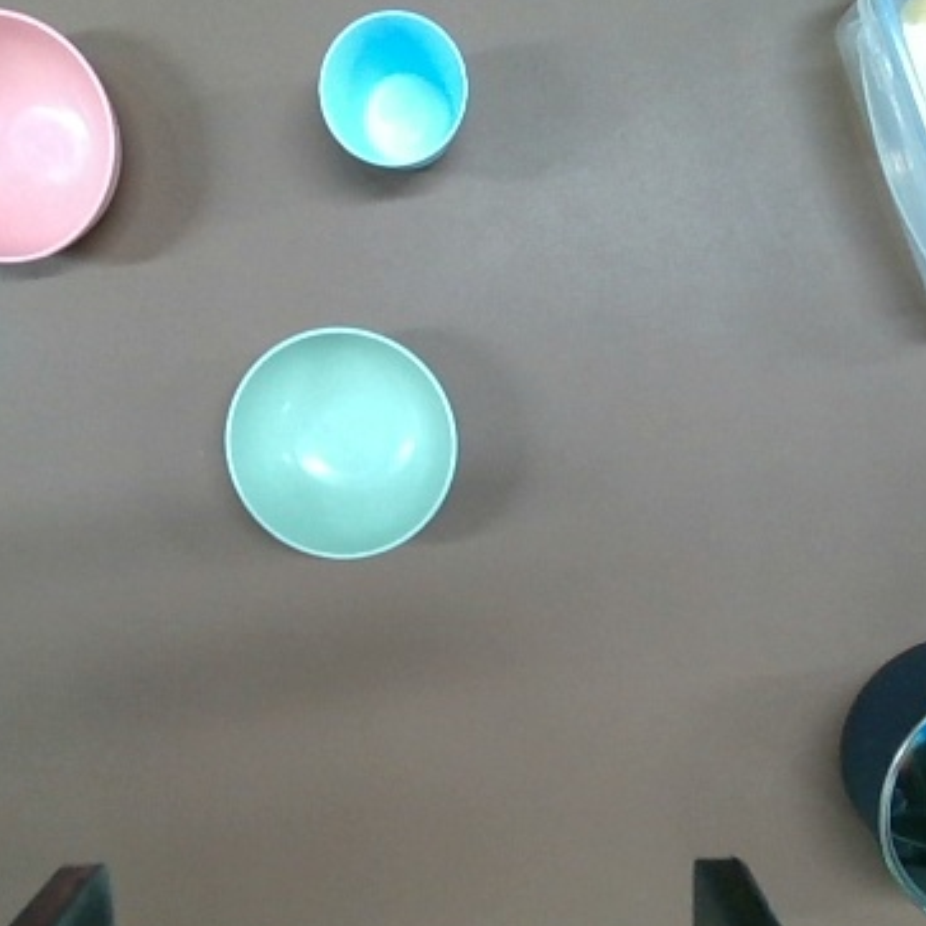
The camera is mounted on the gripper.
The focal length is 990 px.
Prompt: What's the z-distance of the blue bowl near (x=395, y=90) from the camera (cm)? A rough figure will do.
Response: Looks like 57 centimeters.

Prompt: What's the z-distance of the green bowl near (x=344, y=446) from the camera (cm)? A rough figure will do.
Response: Looks like 61 centimeters.

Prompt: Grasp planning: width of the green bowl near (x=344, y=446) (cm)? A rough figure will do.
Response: I'd estimate 14 centimeters.

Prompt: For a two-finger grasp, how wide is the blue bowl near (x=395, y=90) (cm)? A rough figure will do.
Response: I'd say 8 centimeters.

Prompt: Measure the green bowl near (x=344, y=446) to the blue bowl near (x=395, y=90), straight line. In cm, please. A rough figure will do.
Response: It's about 21 centimeters.

